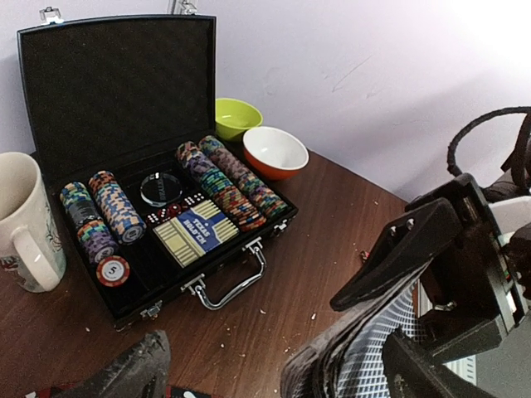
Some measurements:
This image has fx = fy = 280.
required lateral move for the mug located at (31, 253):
left
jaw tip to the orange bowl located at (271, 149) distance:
44.1 centimeters
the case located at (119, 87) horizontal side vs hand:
left
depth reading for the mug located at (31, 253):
15.6 centimeters
